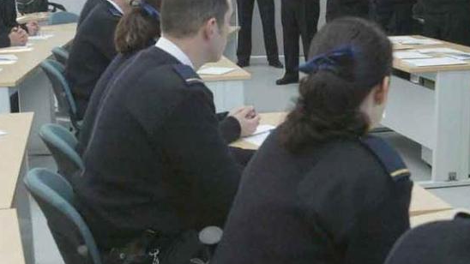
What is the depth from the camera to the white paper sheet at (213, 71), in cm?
441.0
